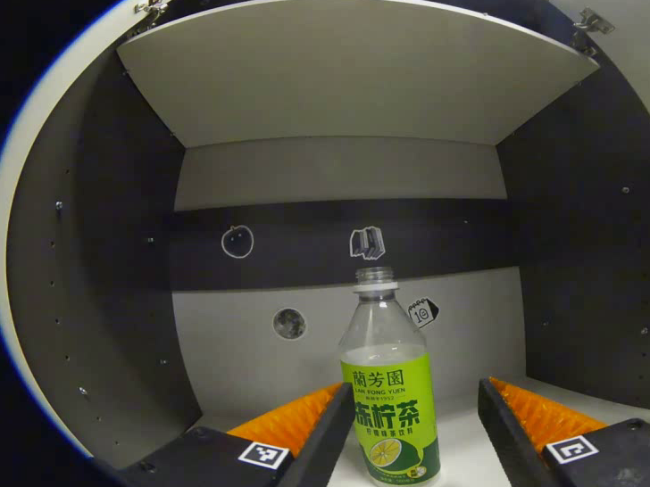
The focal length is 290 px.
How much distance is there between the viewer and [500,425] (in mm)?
81

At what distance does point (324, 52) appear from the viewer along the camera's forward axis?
0.723 feet

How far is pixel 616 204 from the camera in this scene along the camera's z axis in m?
0.164

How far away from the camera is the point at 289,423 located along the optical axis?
10.5cm

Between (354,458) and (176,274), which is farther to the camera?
(176,274)

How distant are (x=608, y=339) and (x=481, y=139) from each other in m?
0.370

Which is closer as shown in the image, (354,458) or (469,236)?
(354,458)

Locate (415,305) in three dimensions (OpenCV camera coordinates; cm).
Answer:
(11.1, 9.0, 33.8)

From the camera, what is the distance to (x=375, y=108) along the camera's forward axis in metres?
0.316

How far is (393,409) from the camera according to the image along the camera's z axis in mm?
153

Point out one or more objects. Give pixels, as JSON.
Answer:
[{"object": "clear bottle", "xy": [388, 387]}]

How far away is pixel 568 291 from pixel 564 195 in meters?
0.136

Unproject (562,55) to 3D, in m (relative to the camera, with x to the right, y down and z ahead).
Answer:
(0.215, -0.231, 0.153)

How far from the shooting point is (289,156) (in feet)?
1.239

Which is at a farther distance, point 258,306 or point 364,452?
point 258,306

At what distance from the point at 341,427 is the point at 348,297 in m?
0.229

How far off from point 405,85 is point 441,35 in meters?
0.088

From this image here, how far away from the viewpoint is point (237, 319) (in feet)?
1.107
